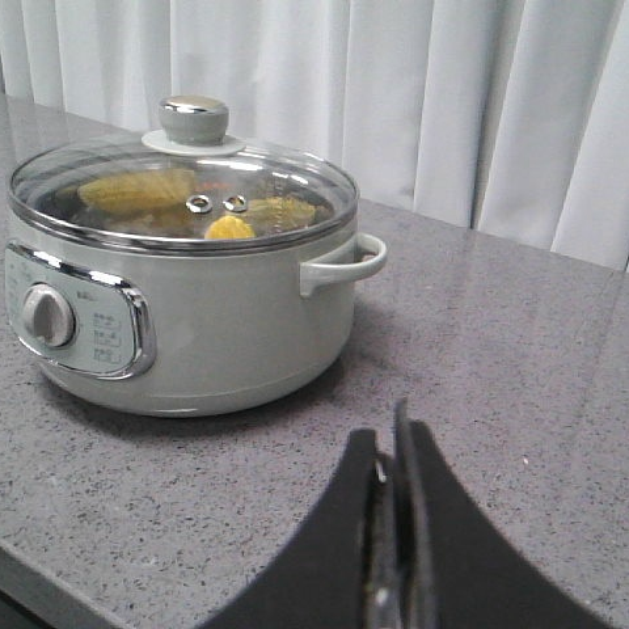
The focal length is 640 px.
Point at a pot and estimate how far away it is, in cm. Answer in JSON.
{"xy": [186, 258], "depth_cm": 37.2}
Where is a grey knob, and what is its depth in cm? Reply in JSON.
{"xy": [194, 121], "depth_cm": 44.3}
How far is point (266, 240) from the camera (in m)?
0.389
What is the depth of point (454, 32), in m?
0.756
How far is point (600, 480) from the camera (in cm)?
44.2
